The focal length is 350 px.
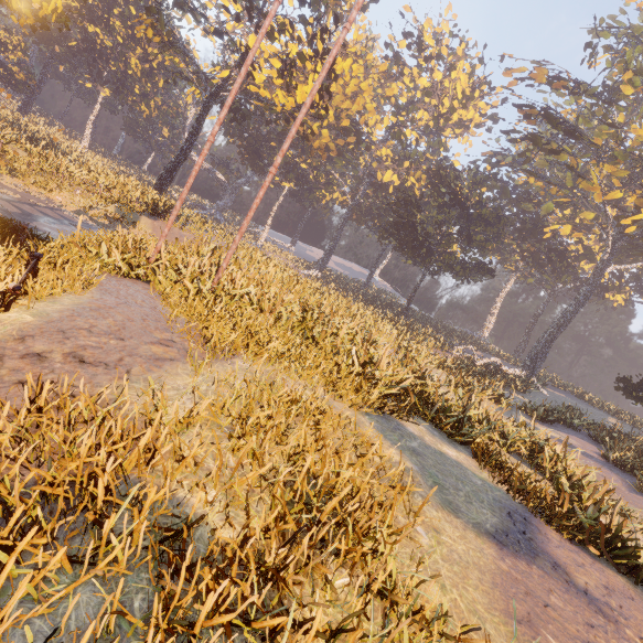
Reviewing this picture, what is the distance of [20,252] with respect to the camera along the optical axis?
7511mm

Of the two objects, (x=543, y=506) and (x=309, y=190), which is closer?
(x=543, y=506)

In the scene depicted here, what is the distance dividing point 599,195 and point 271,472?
35.7 meters

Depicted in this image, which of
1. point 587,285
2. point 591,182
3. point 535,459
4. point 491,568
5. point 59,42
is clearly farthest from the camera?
point 59,42

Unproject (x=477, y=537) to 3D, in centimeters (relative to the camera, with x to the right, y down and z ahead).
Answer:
(212, 295, 501)

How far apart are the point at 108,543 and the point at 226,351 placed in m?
4.01

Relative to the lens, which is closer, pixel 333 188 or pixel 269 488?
pixel 269 488

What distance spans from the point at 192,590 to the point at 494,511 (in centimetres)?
551

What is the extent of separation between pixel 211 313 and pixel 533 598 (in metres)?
7.17

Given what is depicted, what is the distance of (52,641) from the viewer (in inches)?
79.7

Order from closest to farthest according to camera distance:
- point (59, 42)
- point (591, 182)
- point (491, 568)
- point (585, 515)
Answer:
1. point (491, 568)
2. point (585, 515)
3. point (591, 182)
4. point (59, 42)

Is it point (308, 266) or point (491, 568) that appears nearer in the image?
point (491, 568)

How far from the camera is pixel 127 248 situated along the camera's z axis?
34.4ft

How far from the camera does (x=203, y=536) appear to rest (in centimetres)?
292

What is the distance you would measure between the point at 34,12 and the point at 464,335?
52.2 meters

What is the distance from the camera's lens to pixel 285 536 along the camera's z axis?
3.16 meters

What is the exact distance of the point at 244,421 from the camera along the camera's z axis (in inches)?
171

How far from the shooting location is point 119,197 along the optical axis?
20641mm

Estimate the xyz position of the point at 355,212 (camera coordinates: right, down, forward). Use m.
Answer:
(5.11, -16.71, 53.38)

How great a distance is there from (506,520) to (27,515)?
21.8 feet

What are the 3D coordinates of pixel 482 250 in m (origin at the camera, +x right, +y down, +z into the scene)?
(17.33, -7.71, 38.54)

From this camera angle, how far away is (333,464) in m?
4.35

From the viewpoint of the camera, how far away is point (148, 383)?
191 inches
